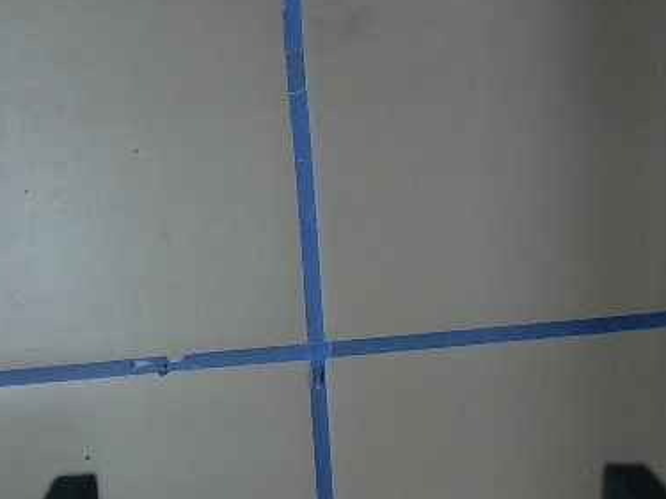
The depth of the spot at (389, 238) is 19.1 in.
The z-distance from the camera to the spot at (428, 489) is 21.0 in.
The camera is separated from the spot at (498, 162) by 18.8 in.
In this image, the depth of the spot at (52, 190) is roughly 18.2 in.
